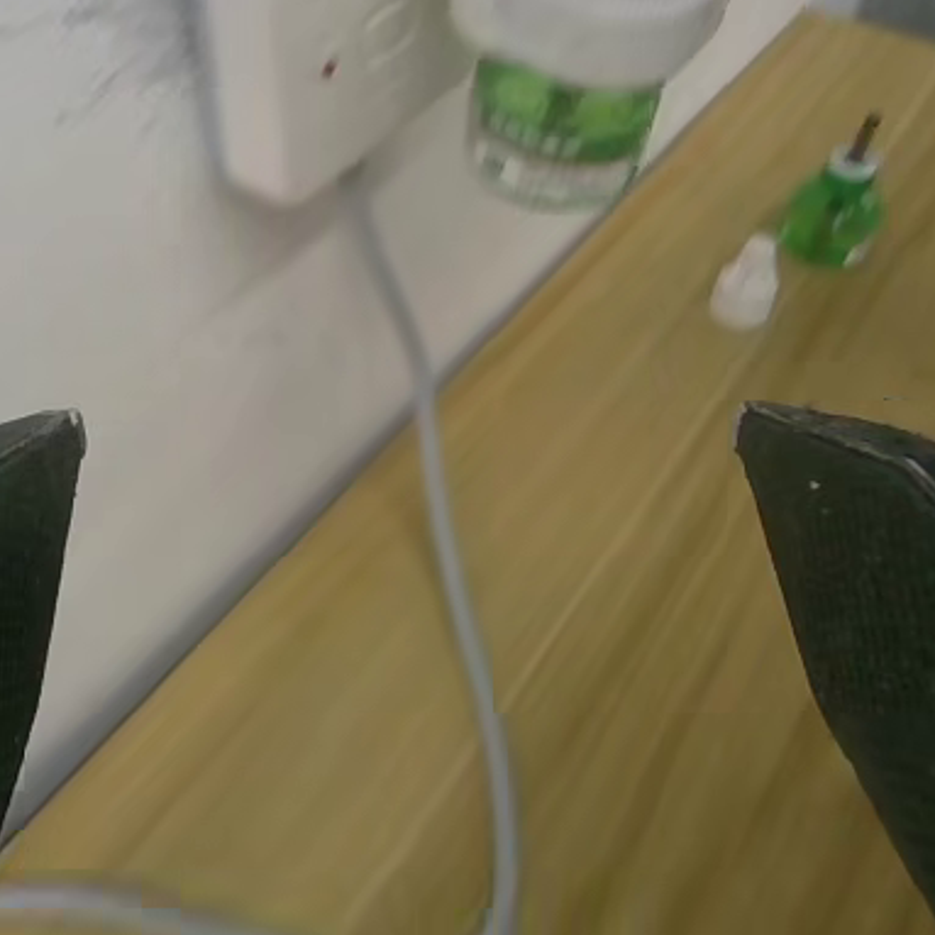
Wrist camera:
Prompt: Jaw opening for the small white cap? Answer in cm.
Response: 2.6

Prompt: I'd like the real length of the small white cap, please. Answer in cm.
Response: 4.6

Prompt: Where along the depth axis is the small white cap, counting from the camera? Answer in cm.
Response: 44.1

